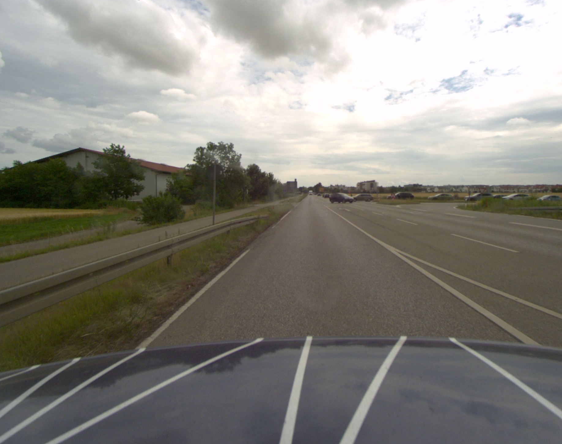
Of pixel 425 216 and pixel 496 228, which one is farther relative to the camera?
pixel 425 216

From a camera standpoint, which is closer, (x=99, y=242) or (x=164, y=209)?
(x=99, y=242)

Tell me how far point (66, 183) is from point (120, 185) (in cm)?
617

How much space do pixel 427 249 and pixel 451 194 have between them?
156 feet

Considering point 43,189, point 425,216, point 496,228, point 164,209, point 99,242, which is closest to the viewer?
point 496,228

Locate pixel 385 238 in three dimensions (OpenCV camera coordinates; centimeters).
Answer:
(380, 59, 971)

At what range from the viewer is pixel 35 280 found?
7.04 m

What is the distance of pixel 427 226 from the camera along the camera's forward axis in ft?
40.5

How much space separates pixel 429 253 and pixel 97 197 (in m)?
41.4

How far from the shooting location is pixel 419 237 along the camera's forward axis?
375 inches

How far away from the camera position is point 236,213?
2686cm

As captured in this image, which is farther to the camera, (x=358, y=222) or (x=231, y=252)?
(x=358, y=222)

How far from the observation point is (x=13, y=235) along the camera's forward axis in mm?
18214

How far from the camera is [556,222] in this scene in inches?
469

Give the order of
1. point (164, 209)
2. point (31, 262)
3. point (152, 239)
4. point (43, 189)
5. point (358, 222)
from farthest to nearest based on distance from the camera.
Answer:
point (43, 189) > point (164, 209) > point (358, 222) > point (152, 239) > point (31, 262)

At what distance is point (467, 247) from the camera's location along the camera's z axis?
24.6 ft

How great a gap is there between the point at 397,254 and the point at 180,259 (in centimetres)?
540

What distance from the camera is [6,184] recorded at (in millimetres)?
39800

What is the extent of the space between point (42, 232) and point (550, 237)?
26.1m

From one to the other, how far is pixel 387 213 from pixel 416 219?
547cm

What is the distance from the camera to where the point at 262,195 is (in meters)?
67.4

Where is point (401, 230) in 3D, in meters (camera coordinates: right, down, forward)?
(5.19, 0.35, 11.50)

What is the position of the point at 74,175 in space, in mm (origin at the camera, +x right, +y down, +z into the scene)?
(-27303, -6380, 40159)
